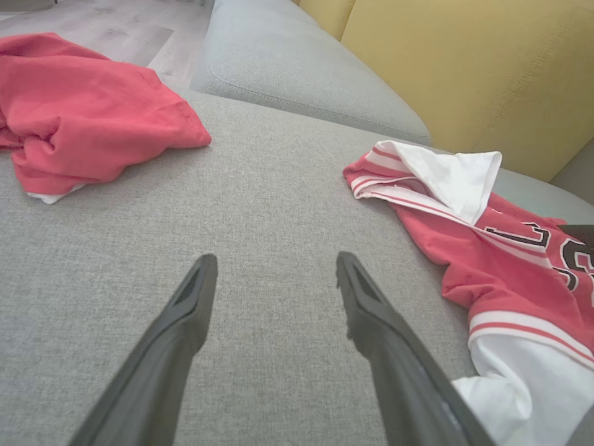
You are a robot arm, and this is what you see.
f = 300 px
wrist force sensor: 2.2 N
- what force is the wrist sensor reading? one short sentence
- The wrist force sensor reads 2.2 N.
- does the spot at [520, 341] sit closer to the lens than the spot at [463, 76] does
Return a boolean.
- True
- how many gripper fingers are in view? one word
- Two
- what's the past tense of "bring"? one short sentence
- The past tense of "bring" is "brought".
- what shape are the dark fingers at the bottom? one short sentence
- They are long and narrow with rounded tips.
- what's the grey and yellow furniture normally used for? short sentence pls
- It's normally used for sitting or lounging on.
